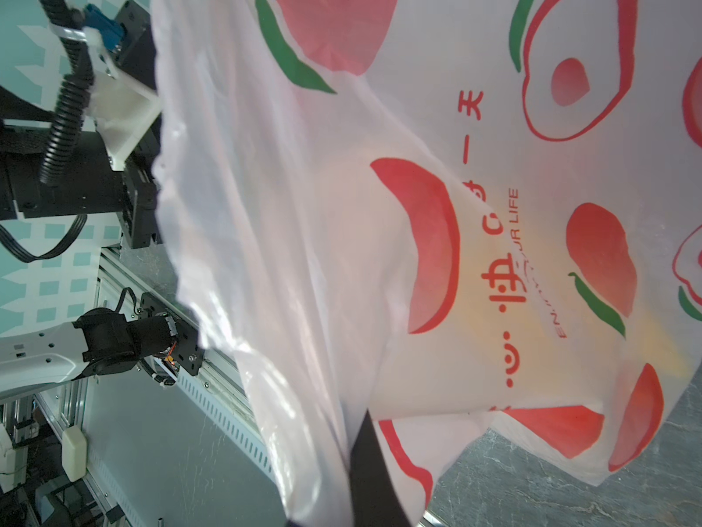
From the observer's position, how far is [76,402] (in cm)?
78.9

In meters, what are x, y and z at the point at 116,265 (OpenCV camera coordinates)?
(-0.524, 0.003, 0.655)

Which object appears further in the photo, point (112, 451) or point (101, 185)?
point (112, 451)

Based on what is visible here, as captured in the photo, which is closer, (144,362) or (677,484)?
(677,484)

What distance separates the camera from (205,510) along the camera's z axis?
53.7 cm

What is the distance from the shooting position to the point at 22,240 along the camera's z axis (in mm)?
568

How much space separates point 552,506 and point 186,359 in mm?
532

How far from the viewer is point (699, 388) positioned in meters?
0.227

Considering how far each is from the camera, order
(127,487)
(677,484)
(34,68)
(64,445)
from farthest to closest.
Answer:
(64,445), (127,487), (34,68), (677,484)

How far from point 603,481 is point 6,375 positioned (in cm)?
61.5

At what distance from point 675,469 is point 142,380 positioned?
79.4 cm

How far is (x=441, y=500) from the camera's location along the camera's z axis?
1.084ft

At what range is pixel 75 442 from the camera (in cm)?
76.3

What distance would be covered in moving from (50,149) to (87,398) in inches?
33.22

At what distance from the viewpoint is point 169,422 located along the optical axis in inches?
22.87

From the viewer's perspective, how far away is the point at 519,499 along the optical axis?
29.3 centimetres

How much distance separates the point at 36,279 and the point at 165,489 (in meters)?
0.481

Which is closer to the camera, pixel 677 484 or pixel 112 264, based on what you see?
pixel 677 484

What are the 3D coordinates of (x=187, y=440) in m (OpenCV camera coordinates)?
(-0.303, 0.305, 0.555)

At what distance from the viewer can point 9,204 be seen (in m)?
0.190

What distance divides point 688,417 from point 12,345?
672 millimetres

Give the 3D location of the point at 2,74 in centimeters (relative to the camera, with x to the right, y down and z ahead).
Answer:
(-58.1, -29.4, 47.7)

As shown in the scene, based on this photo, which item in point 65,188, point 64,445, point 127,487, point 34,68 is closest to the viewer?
point 65,188
